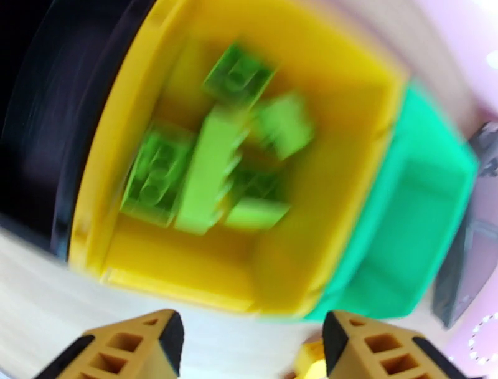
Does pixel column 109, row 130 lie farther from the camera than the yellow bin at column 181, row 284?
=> no
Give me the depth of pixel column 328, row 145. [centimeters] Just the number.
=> 14.6
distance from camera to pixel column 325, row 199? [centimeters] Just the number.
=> 13.4
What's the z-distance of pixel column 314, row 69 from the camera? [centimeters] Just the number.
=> 13.6
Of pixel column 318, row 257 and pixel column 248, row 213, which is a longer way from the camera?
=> pixel column 248, row 213
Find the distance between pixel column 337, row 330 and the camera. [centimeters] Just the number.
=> 7.6
